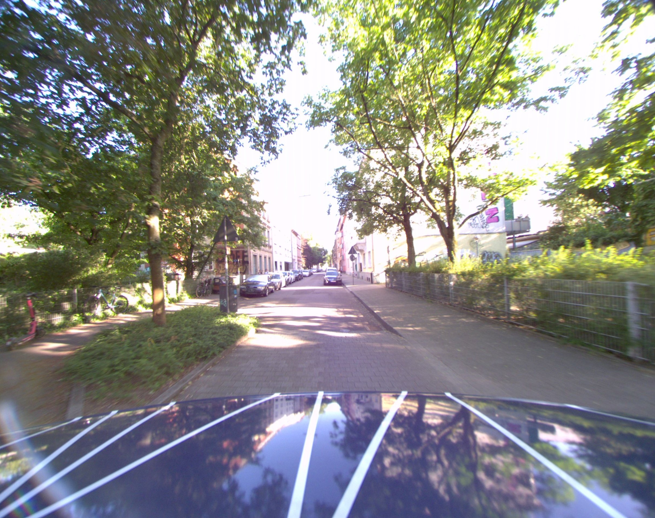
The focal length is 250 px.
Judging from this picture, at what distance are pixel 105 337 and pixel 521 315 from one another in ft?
31.4

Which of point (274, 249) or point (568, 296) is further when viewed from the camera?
point (274, 249)

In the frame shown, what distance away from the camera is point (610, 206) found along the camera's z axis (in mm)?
20667

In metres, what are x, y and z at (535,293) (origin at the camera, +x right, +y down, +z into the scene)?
(4.13, 0.69, 5.00)

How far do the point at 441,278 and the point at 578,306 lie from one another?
17.4 ft

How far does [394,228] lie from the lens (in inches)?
704

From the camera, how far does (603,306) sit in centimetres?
390

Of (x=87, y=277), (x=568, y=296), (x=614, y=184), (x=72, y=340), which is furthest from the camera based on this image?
(x=614, y=184)

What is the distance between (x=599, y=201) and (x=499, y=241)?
846 centimetres

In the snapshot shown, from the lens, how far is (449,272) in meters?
8.85

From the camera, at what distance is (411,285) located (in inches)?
515

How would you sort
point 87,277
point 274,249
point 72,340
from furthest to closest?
point 274,249 > point 87,277 > point 72,340

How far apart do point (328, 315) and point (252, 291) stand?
7.37m

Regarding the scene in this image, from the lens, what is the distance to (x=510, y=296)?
5738mm

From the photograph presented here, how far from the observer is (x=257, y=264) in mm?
27867

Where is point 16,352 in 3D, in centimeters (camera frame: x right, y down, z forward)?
(-711, 214, 538)

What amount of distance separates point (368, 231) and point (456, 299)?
7.90 metres

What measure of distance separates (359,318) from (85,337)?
831 centimetres

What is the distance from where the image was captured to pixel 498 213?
70.3 feet

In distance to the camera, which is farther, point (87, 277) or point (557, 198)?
point (557, 198)

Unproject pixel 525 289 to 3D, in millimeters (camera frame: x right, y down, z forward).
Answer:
(4177, 656, 5310)

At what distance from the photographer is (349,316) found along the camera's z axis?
929 cm

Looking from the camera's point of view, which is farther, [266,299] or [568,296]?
[266,299]
